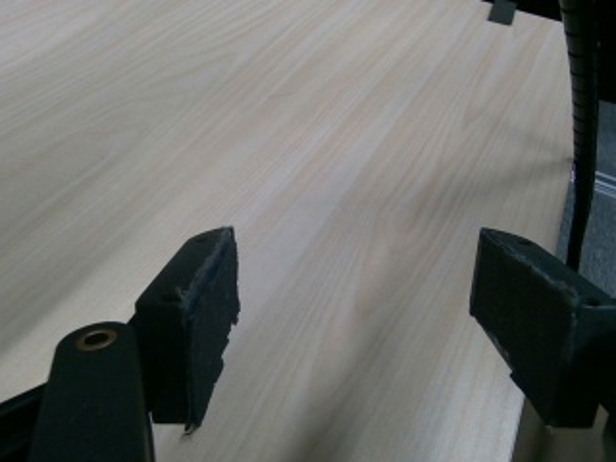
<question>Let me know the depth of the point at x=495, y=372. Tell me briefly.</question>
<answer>Estimated at 163 mm.</answer>
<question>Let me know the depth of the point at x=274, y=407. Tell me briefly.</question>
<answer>Estimated at 152 mm.</answer>
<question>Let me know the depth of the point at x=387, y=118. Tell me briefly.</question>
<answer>Estimated at 263 mm.</answer>
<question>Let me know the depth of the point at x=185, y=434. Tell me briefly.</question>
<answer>Estimated at 145 mm.</answer>
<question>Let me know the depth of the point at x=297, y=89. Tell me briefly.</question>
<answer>Estimated at 278 mm.</answer>
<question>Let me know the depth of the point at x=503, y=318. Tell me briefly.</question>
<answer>Estimated at 89 mm.</answer>
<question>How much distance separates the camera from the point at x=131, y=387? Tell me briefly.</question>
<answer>Somewhere near 57 mm.</answer>
